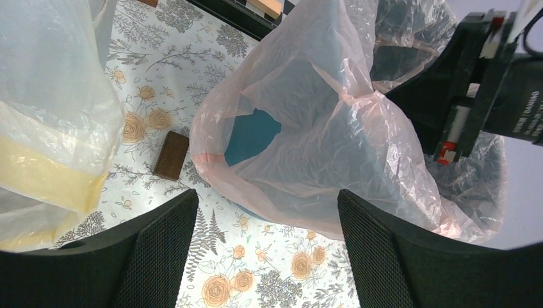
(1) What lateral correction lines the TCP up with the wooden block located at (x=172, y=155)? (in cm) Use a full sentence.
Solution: The lateral move that lines the hand up with the wooden block located at (x=172, y=155) is 13 cm to the left.
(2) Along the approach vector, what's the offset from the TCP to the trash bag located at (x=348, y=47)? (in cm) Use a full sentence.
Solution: The forward distance from the fingertips along the approach axis to the trash bag located at (x=348, y=47) is 6 cm.
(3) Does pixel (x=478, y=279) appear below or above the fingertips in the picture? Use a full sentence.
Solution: Pixel (x=478, y=279) appears below the fingertips in the picture.
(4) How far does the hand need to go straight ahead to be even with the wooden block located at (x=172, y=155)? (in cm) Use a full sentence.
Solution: Depth-wise, along the approach, the wooden block located at (x=172, y=155) lies in front of the fingers by 15 cm.
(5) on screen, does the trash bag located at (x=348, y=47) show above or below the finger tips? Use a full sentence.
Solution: In the image, the trash bag located at (x=348, y=47) is above the finger tips.
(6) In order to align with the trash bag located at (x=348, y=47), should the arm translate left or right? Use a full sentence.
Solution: To center on the trash bag located at (x=348, y=47), the arm must translate right.
